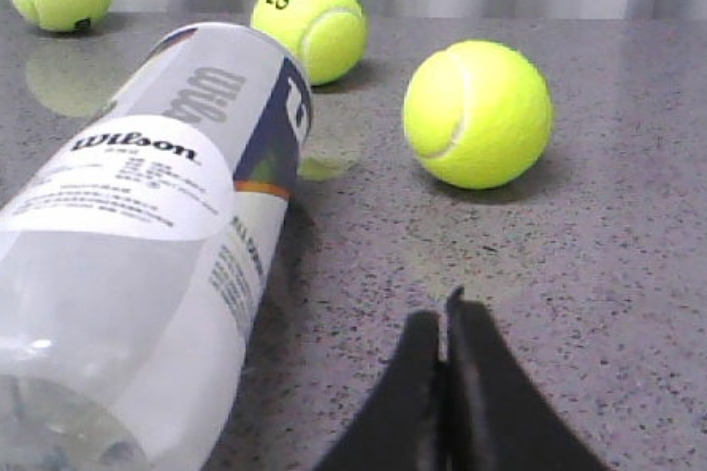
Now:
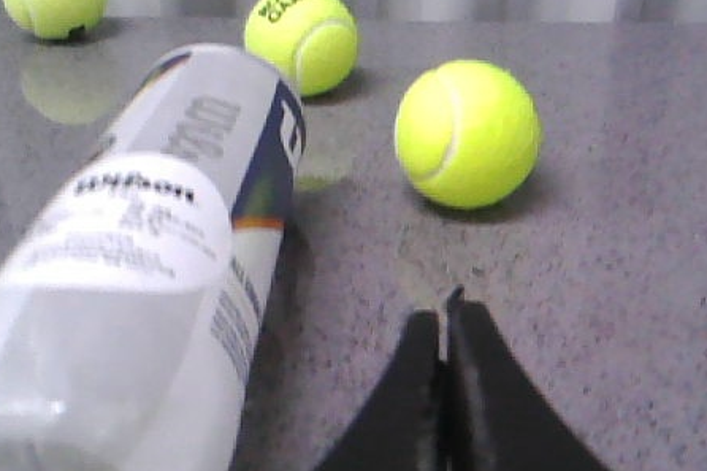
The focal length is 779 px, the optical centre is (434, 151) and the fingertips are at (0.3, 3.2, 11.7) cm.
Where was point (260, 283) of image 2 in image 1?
[264, 245]
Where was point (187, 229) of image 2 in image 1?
[188, 184]
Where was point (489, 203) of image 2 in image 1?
[499, 183]
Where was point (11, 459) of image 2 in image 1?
out of view
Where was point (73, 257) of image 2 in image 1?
[67, 204]
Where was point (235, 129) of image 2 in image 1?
[239, 97]
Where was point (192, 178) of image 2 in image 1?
[194, 139]
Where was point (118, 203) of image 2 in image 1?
[116, 158]
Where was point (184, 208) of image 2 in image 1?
[185, 165]
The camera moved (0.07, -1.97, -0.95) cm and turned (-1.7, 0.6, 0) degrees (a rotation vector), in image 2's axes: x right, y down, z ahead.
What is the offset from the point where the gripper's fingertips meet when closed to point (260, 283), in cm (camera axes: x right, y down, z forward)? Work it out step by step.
Match in image 1: (264, 245)
Lens distortion: small
Without the rotation = (264, 245) rotated by (1.7, -0.6, 0) degrees = (256, 222)
Disparity in y = 222 − 283 = -61 px
Pixels from centre = 222 − 151 = 71 px
Depth = (focal length × move down − pixels from centre × move ahead) ÷ disparity = (779 × (-1.97) − 71 × (-0.95)) ÷ (-61) = (-1534.63 − (-67.45)) ÷ (-61) = -1467.18 ÷ (-61) = 24.1 cm
Right of the camera = (x − centre x) × depth ÷ focal length = (260 − 434) × 24.1 ÷ 779 = -5.4 cm
Down from the camera = (y − centre y) × depth ÷ focal length = (283 − 151) × 24.1 ÷ 779 = 4.1 cm
Offset = (right, down, depth) − fingertips = (-5.4, 4.1, 24.1) − (0.3, 3.2, 11.7) = (-5.7, 0.9, 12.4) cm
Between the fingers? no
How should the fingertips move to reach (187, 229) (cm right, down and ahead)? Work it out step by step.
Match in image 1: (188, 184)
Lens distortion: small
Without the rotation = (188, 184) rotated by (1.7, -0.6, 0) degrees = (179, 161)
Disparity in y = 161 − 229 = -68 px
Pixels from centre = 161 − 151 = 10 px
Depth = (focal length × move down − pixels from centre × move ahead) ÷ disparity = (779 × (-1.97) − 10 × (-0.95)) ÷ (-68) = (-1534.63 − (-9.5)) ÷ (-68) = -1525.13 ÷ (-68) = 22.4 cm
Right of the camera = (x − centre x) × depth ÷ focal length = (187 − 434) × 22.4 ÷ 779 = -7.1 cm
Down from the camera = (y − centre y) × depth ÷ focal length = (229 − 151) × 22.4 ÷ 779 = 2.2 cm
Offset = (right, down, depth) − fingertips = (-7.1, 2.2, 22.4) − (0.3, 3.2, 11.7) = (-7.4, -1.0, 10.7) cm
Between the fingers? no
